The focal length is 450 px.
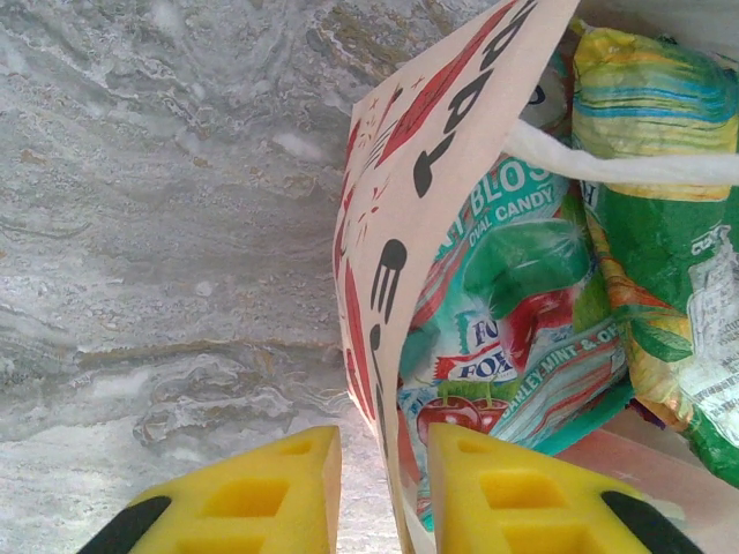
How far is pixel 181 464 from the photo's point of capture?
309mm

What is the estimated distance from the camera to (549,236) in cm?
14.0

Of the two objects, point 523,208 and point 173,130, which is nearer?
point 523,208

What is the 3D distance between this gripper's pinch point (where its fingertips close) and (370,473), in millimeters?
273

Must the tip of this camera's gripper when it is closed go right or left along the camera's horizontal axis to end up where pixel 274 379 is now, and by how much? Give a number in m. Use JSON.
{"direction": "left", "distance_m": 0.072}

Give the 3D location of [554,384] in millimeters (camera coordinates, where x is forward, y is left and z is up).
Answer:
(163, -65, -39)

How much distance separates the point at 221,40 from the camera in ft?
0.946

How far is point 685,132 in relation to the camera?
0.114m

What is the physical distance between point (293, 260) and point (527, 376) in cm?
19.5

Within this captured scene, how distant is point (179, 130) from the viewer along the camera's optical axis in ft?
0.944

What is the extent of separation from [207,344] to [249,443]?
0.254 ft

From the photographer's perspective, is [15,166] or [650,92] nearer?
[650,92]

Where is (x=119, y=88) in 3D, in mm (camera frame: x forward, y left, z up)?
(277, 158, 117)

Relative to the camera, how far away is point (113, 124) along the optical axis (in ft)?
0.914

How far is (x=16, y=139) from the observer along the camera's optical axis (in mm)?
267

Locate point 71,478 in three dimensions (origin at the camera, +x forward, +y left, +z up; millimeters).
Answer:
(292, 199, -131)

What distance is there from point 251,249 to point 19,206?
138 mm

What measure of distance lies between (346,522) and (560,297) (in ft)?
0.909

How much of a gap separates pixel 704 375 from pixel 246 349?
10.20 inches

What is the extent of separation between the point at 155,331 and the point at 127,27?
7.51 inches

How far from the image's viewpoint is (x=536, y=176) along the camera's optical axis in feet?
0.445

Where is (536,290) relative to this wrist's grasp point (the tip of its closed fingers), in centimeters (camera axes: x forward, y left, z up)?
(5.2, -5.0, 3.1)

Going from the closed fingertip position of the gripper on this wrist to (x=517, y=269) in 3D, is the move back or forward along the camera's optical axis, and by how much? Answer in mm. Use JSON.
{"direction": "forward", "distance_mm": 50}

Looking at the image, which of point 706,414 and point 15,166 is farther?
point 15,166

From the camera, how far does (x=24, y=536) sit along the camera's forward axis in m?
0.290

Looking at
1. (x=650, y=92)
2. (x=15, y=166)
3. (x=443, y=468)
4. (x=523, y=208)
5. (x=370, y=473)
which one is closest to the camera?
(x=443, y=468)

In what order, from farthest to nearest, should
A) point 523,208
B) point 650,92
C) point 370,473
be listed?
point 370,473 → point 523,208 → point 650,92
